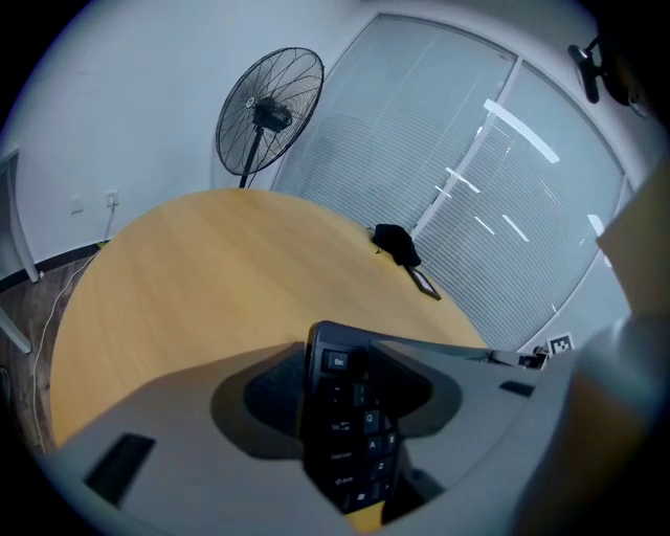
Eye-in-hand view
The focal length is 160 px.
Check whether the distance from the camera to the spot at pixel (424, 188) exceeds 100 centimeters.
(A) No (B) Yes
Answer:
A
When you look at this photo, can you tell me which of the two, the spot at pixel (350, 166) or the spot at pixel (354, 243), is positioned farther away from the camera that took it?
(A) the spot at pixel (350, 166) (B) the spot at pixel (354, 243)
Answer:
A
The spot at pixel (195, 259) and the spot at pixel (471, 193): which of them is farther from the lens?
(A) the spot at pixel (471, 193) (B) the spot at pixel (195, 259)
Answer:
A
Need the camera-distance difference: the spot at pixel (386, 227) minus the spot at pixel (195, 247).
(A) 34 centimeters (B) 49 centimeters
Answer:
B
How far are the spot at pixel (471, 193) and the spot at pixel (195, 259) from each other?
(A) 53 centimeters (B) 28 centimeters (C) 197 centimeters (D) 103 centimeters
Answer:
D
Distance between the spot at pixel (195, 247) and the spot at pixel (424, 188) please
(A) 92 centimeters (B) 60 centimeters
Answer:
A
